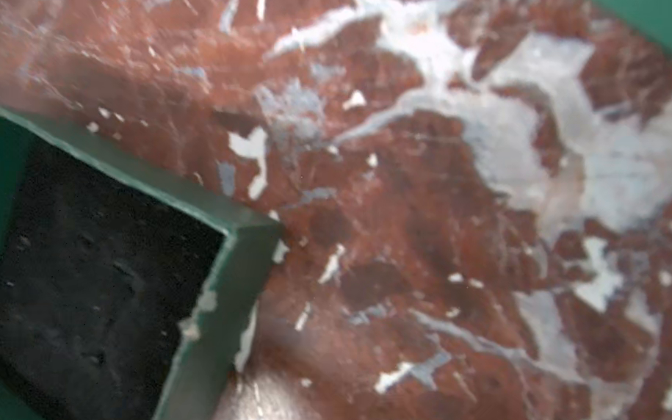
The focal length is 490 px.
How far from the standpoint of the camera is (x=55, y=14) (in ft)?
0.48

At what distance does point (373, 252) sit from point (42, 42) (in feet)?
0.41

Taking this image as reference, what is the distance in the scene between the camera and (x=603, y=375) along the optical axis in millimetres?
116

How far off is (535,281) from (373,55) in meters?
0.06

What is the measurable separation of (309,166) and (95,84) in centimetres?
7.4

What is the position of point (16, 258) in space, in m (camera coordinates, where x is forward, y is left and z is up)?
(0.131, 0.096, -0.014)

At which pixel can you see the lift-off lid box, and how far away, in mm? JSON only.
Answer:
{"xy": [99, 309], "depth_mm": 125}

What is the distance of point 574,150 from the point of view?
117 mm

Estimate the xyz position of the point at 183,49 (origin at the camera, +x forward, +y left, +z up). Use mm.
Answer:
(136, 43, 43)

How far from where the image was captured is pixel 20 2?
0.493ft

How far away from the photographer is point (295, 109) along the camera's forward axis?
12.9 centimetres

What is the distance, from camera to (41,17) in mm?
148

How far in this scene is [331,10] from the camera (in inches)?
4.99

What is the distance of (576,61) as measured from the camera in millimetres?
116

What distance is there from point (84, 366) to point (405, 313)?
8.6 cm
